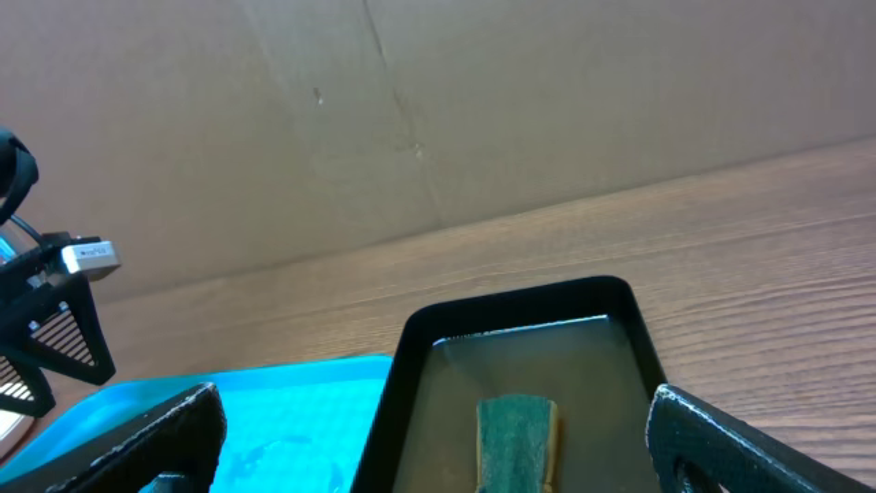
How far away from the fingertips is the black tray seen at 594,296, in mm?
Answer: That's about 300mm.
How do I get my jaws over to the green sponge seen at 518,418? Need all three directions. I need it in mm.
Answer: 51mm to the right, 139mm down and 133mm forward, gripper frame.
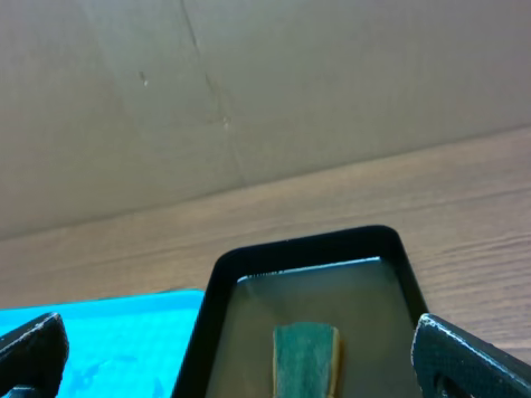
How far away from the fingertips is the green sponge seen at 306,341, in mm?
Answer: That's about 199mm.
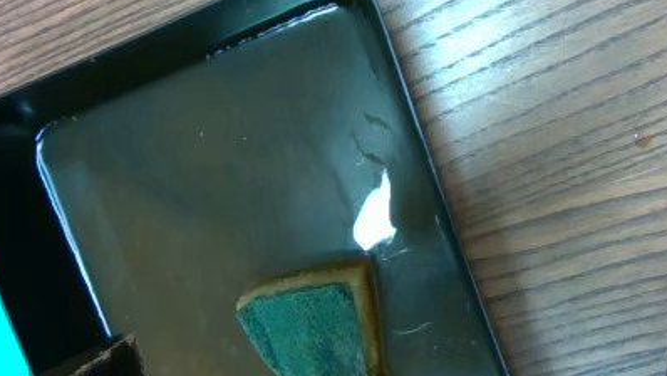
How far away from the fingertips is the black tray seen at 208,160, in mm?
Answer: That's about 170mm.
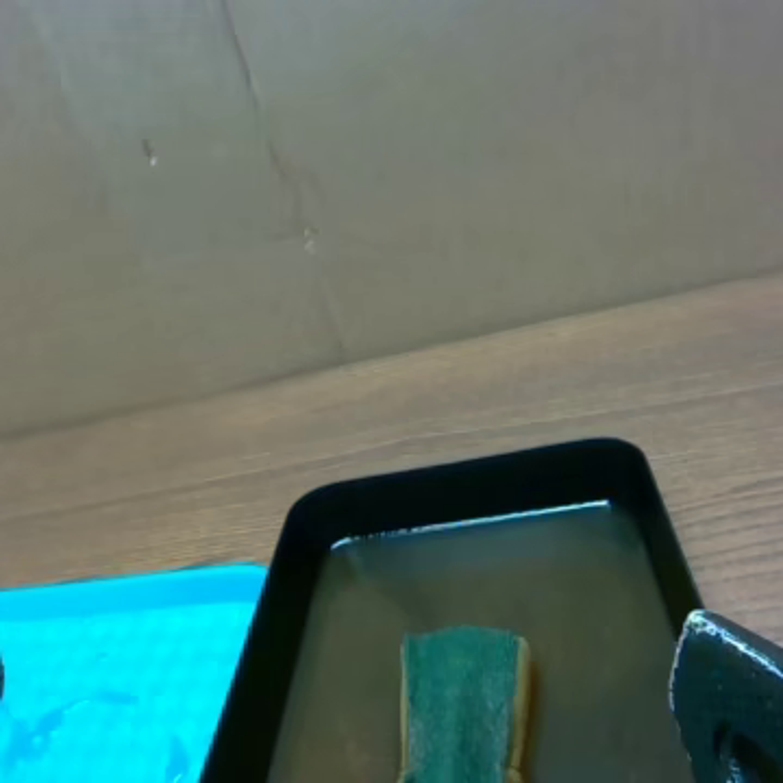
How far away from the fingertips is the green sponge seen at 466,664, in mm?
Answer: That's about 199mm.
